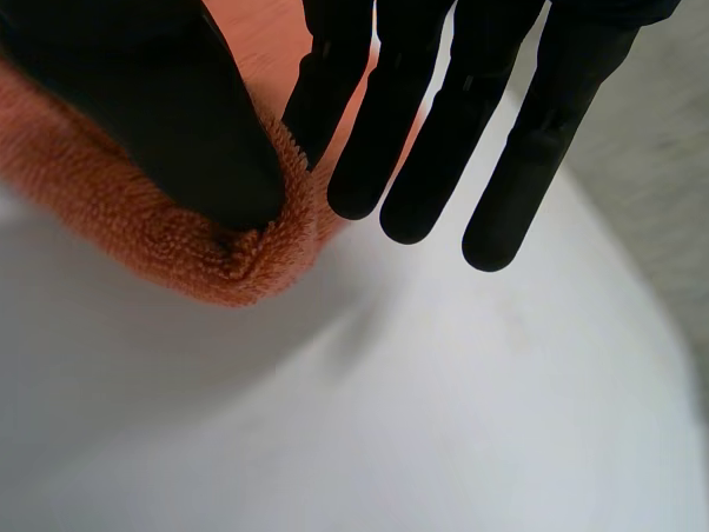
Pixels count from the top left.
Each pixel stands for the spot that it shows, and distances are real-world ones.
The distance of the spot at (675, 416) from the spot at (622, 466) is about 16.2 cm.
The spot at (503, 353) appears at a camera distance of 25.4 cm.
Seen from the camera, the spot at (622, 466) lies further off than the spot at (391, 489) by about 12.1 cm.
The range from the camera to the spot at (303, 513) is 13.8 cm.
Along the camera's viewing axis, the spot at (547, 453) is 23.6 cm out.
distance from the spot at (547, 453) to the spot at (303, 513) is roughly 15.1 cm
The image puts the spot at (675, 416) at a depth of 40.1 cm.
